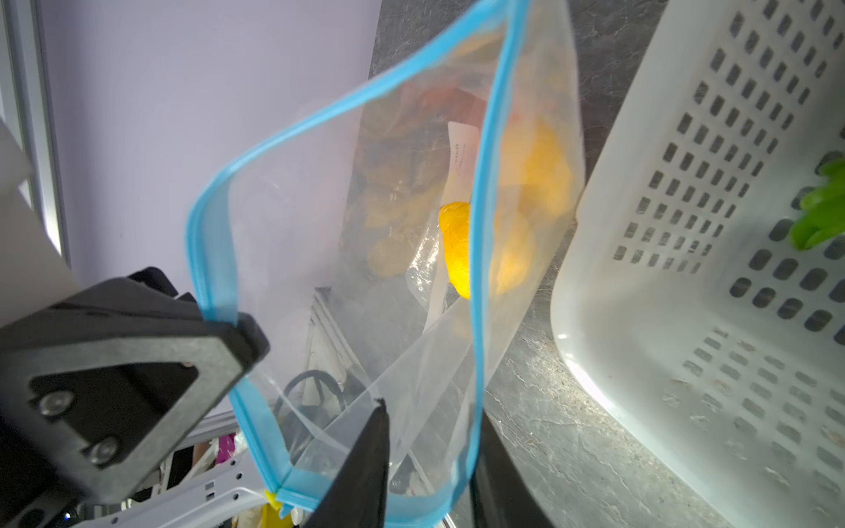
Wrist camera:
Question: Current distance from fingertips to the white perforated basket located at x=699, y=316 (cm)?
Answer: 16.6 centimeters

